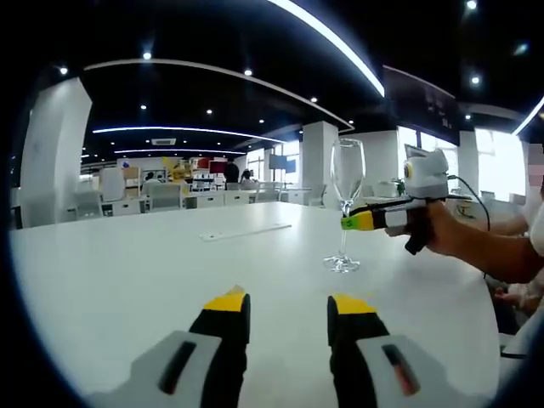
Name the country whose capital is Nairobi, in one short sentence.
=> Nairobi is the capital of Kenya.
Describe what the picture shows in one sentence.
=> A hand-held gripper with yellow and green tips reaches toward a stemmed glass on a white table in a bright office, with another gripper's fingers in the foreground.
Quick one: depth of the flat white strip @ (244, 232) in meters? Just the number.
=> 0.53
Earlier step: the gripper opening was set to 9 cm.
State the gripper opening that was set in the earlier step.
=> 9 cm
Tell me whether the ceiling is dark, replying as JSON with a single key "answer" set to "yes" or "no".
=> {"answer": "yes"}
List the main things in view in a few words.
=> Glass, table, grippers, hand, chairs, ceiling lights
